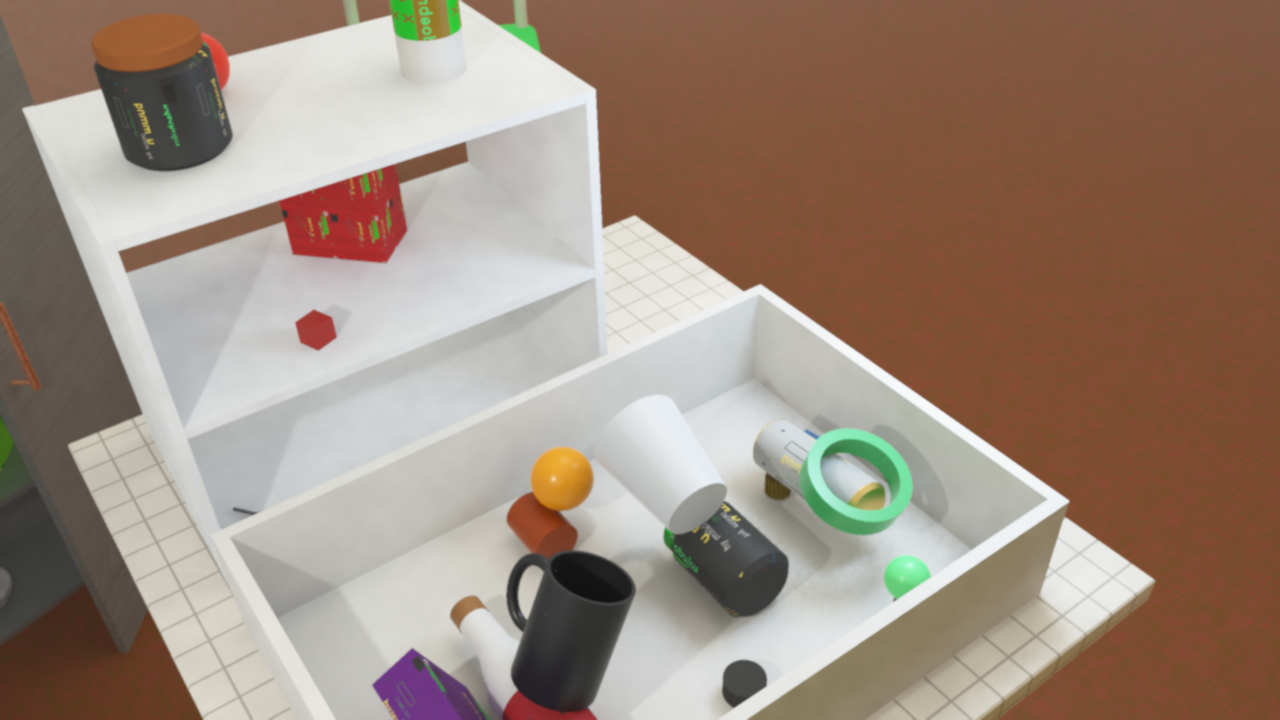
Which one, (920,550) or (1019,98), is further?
(1019,98)

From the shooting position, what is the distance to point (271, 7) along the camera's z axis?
3966mm

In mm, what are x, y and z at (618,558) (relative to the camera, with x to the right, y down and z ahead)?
(-20, 188, 1063)

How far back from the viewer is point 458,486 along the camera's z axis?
1.069m

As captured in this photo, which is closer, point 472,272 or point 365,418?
point 472,272

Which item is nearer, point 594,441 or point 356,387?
point 594,441

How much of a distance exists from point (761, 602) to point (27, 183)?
1.174m

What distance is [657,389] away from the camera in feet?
3.848

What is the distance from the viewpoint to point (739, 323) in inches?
47.18

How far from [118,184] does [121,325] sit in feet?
0.432

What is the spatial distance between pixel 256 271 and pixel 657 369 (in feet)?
1.346

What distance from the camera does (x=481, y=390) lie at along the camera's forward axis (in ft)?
4.095

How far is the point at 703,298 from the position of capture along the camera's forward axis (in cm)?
139.3

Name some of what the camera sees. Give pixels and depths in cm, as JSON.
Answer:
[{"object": "cylinder", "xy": [540, 526], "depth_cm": 103.8}, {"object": "jar", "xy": [161, 91], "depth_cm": 84.3}]

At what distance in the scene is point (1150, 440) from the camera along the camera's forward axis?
7.080 ft

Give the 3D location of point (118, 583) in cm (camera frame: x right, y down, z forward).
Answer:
(-82.6, 35.4, 178.2)

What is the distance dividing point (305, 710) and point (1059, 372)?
1.873m

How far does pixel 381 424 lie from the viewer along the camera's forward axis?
120.7 cm
